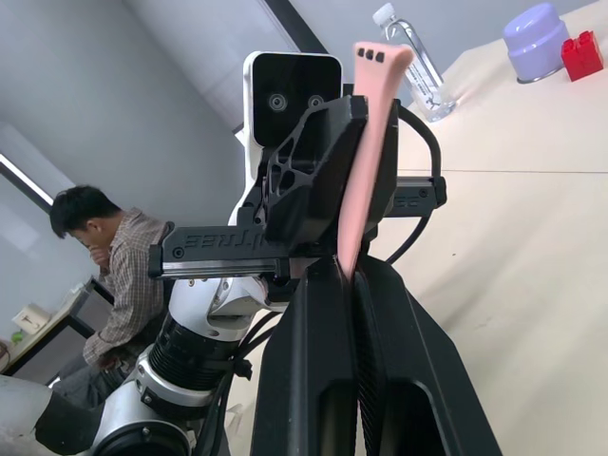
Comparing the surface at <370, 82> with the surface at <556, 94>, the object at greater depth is the surface at <556, 94>.
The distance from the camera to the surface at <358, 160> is 77mm.
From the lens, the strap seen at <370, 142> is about 73mm away.
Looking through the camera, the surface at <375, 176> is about 77mm away.
